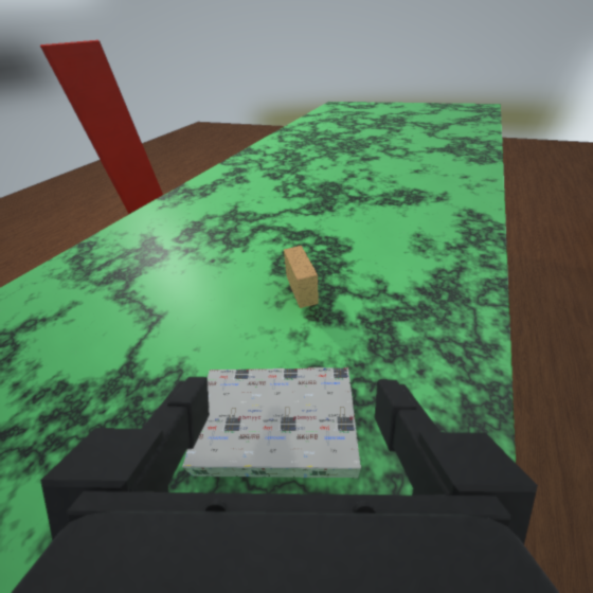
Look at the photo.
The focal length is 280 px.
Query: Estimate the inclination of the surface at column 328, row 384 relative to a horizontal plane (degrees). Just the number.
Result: 0
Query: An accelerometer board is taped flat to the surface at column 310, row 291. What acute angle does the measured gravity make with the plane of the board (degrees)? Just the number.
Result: 0
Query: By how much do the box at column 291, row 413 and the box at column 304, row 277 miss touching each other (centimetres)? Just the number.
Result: 11.7
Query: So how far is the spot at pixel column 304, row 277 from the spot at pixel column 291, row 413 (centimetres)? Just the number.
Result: 17.2
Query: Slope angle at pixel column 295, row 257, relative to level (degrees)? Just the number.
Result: 0
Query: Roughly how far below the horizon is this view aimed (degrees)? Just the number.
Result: 44
